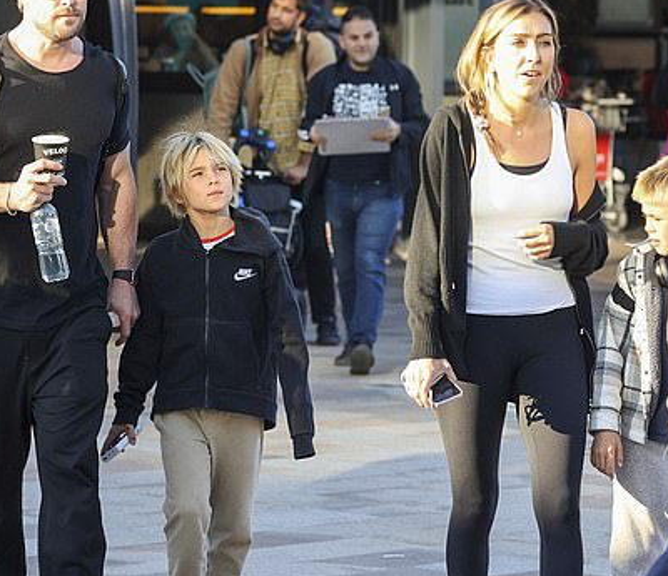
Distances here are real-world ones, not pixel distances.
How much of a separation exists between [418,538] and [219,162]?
2.34 meters

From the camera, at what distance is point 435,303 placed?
635cm

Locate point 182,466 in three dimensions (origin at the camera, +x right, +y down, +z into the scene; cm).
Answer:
(-40, 48, 674)

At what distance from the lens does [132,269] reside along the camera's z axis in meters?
6.81

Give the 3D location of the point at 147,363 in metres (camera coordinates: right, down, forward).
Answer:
(-0.50, 0.20, 6.83)

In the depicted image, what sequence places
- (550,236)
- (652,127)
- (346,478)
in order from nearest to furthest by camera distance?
(550,236) → (346,478) → (652,127)

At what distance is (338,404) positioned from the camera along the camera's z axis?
39.6 ft

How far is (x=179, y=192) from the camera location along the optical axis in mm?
6882

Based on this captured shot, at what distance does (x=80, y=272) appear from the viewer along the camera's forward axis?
21.8ft

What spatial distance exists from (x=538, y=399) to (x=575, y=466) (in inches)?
7.7

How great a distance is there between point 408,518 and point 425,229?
2.95m

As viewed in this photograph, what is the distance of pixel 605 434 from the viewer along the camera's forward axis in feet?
21.2

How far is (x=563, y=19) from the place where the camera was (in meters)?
24.5

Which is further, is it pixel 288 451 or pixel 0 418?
pixel 288 451

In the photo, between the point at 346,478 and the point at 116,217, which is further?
the point at 346,478

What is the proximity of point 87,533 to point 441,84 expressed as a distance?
1358cm

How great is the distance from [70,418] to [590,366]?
136cm

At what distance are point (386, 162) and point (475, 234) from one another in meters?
6.55

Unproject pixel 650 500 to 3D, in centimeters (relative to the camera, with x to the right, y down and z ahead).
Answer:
(82, 55, 652)

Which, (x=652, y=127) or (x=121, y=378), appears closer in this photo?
(x=121, y=378)

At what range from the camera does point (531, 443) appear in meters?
6.40

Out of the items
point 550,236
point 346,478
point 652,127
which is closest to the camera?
point 550,236

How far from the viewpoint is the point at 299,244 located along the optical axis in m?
13.5
